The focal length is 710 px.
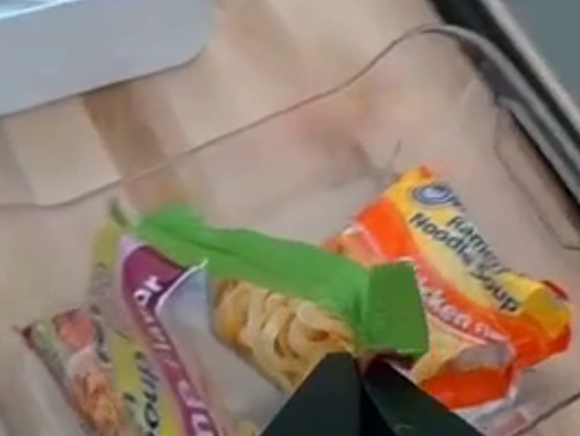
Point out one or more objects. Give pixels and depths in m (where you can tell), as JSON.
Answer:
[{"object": "orange packet", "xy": [467, 296], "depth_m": 0.325}, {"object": "green-and-red noodle packet", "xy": [165, 362]}]

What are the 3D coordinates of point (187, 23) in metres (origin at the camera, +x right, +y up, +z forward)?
(-0.055, 0.103, 0.386)

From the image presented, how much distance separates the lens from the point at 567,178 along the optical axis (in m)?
0.419

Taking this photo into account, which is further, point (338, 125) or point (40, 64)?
point (338, 125)

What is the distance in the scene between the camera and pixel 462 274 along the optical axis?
329mm

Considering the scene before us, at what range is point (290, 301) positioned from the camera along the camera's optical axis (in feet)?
0.426

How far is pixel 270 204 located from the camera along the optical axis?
39.3 centimetres

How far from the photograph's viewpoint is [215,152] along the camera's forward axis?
0.401 meters

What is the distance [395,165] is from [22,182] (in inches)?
8.07

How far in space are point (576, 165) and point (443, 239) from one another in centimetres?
13.3

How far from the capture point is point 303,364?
0.406ft

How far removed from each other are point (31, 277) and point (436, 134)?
0.791ft

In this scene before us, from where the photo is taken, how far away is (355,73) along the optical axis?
1.432ft

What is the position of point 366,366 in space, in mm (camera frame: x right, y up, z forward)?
(11, -21, 98)

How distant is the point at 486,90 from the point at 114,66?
0.731 ft

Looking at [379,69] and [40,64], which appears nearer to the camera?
[40,64]

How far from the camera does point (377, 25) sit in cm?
45.4

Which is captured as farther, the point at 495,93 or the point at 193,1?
the point at 495,93
